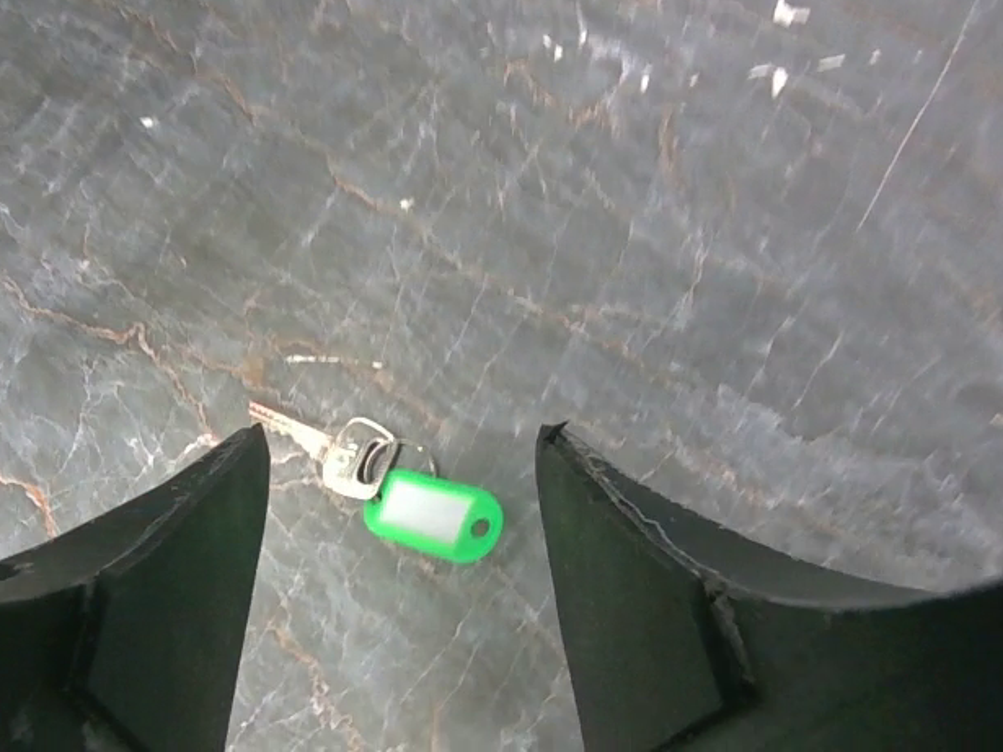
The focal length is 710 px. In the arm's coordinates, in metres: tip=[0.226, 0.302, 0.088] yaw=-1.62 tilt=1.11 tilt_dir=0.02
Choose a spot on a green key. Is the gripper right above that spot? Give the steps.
Green key: at (429, 514)
Where the gripper would land: (437, 467)
Offset right in the image ≈ -0.001 m
Offset up in the image ≈ -0.014 m
Image right, in the arm's axes = (cos(yaw), sin(yaw)) = (cos(-1.62), sin(-1.62)) = (-0.049, -0.999)
Image up, in the arm's axes = (-sin(yaw), cos(yaw)) = (0.999, -0.049)
Move = offset right · image right + offset up · image up = -0.001 · (-0.049, -0.999) + (-0.014) · (0.999, -0.049) = (-0.014, 0.002) m
New position = tip + move = (0.226, 0.302) + (-0.014, 0.002) = (0.212, 0.304) m
Length of the move = √((-0.014)² + 0.002²) = 0.014 m
Lined up (within 0.02 m)? 0.014 < 0.02, so yes
